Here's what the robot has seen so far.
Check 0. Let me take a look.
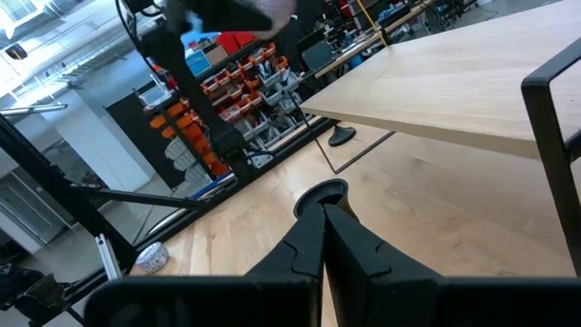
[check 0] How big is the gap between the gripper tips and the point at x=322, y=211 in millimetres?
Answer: approximately 11mm
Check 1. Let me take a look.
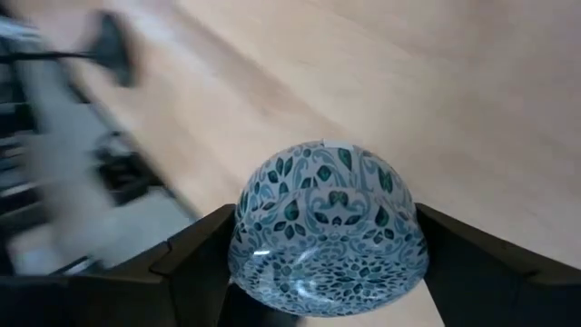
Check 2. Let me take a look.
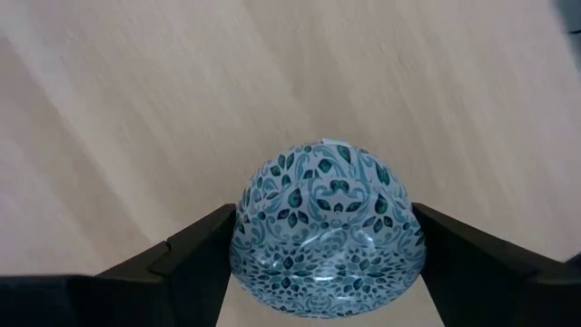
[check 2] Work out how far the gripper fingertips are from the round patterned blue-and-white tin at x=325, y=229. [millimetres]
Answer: approximately 28mm
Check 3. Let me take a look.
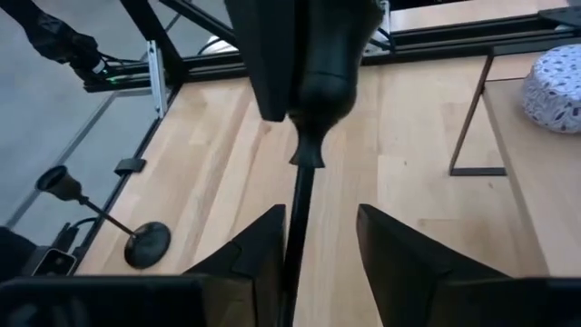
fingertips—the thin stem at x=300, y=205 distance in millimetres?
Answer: approximately 22mm
